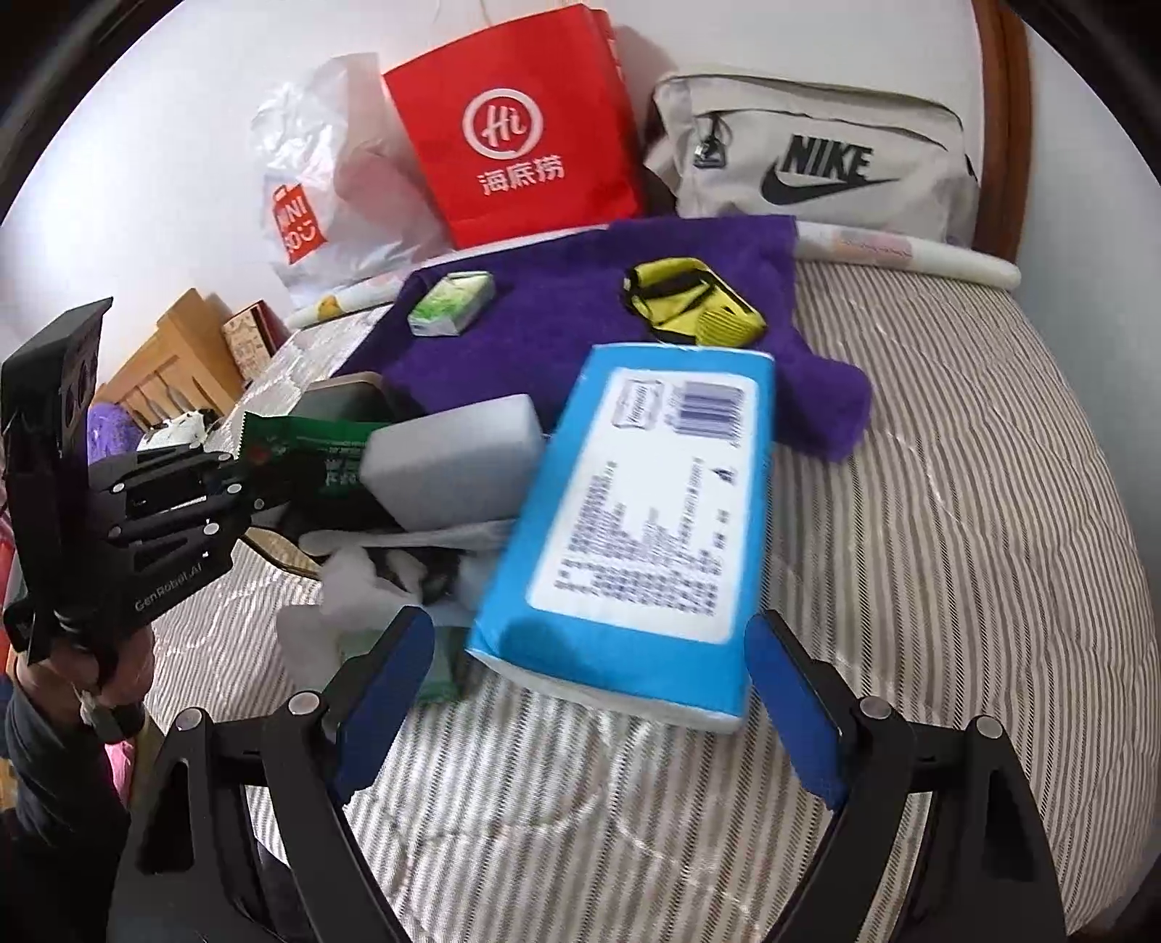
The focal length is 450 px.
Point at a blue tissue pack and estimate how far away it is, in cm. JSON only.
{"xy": [646, 523], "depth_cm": 14.6}
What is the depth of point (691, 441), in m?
0.163
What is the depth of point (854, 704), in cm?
6.9
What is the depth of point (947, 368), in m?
0.235
